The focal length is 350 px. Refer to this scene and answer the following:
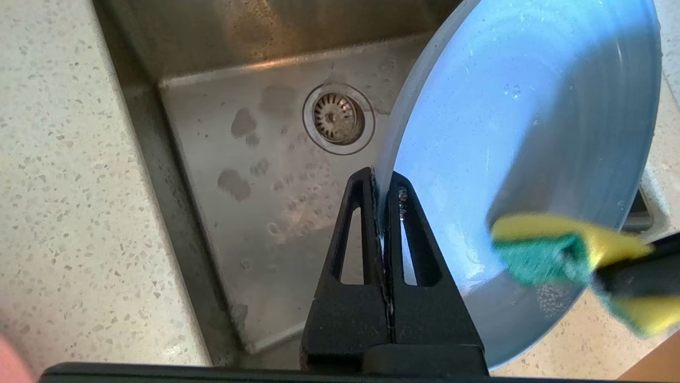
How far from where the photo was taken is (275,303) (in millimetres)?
461

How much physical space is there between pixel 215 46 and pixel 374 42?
0.847 ft

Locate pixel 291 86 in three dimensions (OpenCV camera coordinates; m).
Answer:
(-0.073, -0.166, 0.518)

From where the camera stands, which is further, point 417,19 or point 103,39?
point 417,19

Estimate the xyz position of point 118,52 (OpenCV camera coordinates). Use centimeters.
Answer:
(-18.7, -12.1, 28.8)

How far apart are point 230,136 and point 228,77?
86mm

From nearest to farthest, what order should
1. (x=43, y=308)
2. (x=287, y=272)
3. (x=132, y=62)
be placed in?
1. (x=43, y=308)
2. (x=132, y=62)
3. (x=287, y=272)

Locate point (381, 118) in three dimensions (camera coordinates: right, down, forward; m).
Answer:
(0.066, -0.127, 0.565)

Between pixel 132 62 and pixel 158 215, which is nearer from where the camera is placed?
pixel 158 215

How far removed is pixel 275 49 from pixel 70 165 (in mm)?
334

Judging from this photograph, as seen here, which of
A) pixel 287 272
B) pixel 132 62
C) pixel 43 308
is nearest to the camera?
pixel 43 308

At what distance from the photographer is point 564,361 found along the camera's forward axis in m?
0.326

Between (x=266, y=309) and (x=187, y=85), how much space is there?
1.049 ft

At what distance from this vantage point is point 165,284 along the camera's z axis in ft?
0.741

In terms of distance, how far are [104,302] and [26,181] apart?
0.090m

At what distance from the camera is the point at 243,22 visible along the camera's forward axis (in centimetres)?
41.3

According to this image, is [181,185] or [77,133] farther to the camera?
[181,185]

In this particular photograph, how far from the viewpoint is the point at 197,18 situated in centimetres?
37.9

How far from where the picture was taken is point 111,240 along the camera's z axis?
0.221 m

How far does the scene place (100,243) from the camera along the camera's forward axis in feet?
0.716

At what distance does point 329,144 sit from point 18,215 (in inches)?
14.88

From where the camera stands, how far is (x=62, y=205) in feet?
0.709

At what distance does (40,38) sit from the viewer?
0.232 meters
